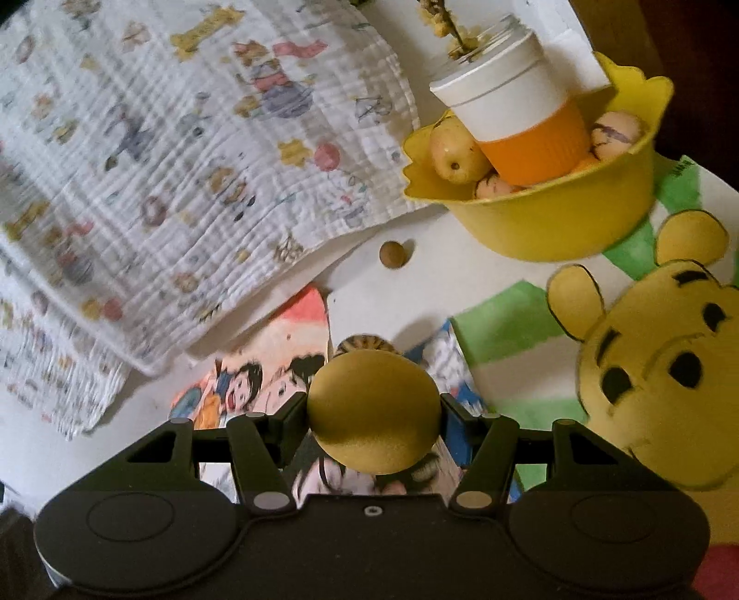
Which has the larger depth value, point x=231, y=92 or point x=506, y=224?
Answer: point x=231, y=92
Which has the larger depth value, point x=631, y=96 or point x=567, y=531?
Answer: point x=631, y=96
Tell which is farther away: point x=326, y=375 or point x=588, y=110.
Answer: point x=588, y=110
